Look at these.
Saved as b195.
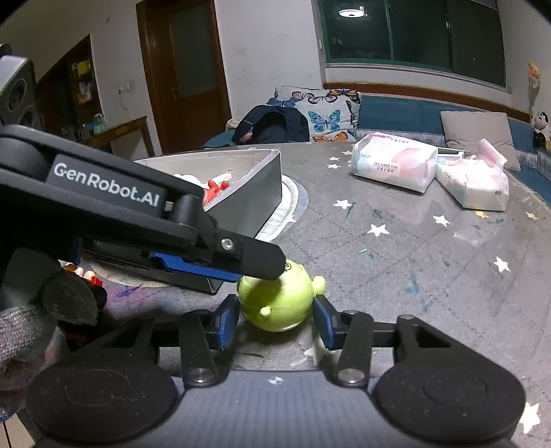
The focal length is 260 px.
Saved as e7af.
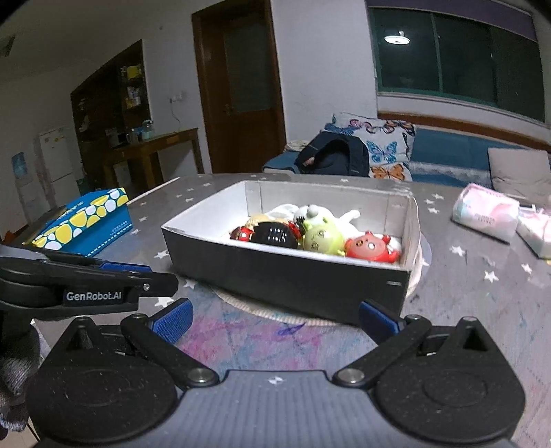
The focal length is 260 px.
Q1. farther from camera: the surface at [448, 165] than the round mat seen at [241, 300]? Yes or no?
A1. yes

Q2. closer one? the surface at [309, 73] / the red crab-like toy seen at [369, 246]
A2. the red crab-like toy seen at [369, 246]

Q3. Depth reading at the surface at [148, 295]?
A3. Approximately 6.4 in.

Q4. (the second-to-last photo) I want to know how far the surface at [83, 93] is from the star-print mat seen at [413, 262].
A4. Around 152.9 in.

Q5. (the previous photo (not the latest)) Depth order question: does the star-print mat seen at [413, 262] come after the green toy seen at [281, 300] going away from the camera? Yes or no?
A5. yes

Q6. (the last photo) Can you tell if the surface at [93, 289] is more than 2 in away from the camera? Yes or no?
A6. yes

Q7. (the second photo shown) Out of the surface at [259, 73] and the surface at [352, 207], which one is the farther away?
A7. That would be the surface at [259, 73].

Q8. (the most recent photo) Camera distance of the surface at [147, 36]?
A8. Its depth is about 79.9 in.

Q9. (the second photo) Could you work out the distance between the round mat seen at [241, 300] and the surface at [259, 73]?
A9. Close to 99.3 in.

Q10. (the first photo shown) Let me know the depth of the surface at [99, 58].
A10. 72.7 in or so.

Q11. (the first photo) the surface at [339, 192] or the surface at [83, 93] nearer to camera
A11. Going with the surface at [339, 192].

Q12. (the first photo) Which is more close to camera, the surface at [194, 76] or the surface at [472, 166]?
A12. The surface at [472, 166] is closer to the camera.

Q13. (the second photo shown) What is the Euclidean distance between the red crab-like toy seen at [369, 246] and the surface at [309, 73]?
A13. My estimate is 81.5 in.

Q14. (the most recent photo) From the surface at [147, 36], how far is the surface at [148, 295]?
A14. Around 133.6 in.

